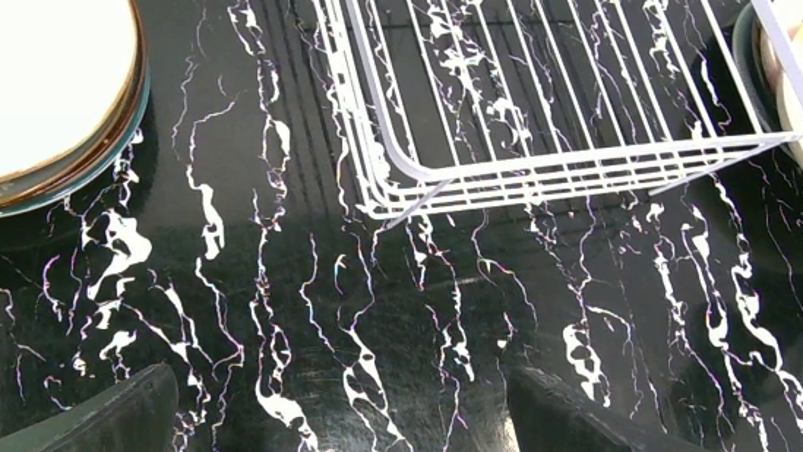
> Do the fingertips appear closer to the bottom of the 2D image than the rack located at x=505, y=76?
yes
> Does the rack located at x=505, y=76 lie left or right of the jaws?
right
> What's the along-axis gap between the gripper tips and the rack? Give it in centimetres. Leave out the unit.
36.3
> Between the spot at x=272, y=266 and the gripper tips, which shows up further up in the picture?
the spot at x=272, y=266
